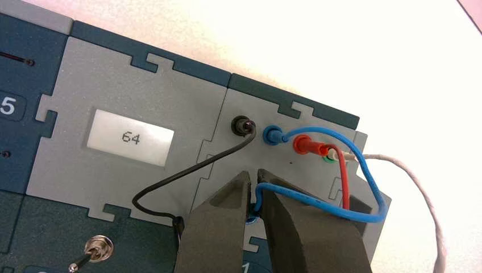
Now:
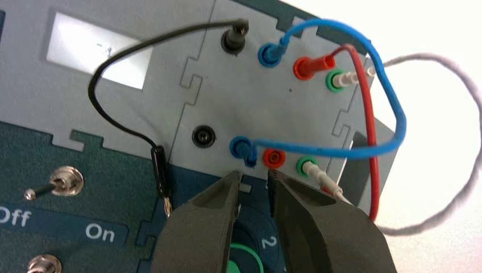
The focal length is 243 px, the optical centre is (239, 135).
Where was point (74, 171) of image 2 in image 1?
[105, 239]
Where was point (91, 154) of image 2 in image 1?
[120, 223]
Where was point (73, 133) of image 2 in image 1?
[105, 207]
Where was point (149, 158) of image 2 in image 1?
[170, 226]
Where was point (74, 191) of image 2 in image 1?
[105, 257]
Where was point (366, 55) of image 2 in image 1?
[356, 129]
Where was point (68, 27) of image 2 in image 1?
[105, 121]
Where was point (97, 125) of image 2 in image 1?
[126, 199]
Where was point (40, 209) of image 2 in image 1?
out of view
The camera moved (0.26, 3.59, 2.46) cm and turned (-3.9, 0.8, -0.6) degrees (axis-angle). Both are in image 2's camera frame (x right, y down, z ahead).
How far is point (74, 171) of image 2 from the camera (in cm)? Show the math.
Match in image 1: (105, 239)
Lens distortion: small
Without the rotation = (105, 239) rotated by (3.9, -0.8, 0.6) degrees = (103, 219)
Shift in y = 219 - 171 = 48 px
Pixels from centre = 219 - 135 = 84 px
Depth = (focal length * move down - pixels from centre * move ahead) / shift = (243 * 3.59 - 84 * 2.46) / 48 = (872.37 - 206.64) / 48 = 665.73 / 48 = 13.9 cm
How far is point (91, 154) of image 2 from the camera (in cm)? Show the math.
Match in image 1: (120, 223)
Lens distortion: small
Without the rotation = (120, 223) rotated by (3.9, -0.8, 0.6) degrees = (118, 204)
Shift in y = 204 - 154 = 50 px
Pixels from centre = 204 - 135 = 69 px
Depth = (focal length * move down - pixels from centre * move ahead) / shift = (243 * 3.59 - 69 * 2.46) / 50 = (872.37 - 169.74) / 50 = 702.63 / 50 = 14.1 cm
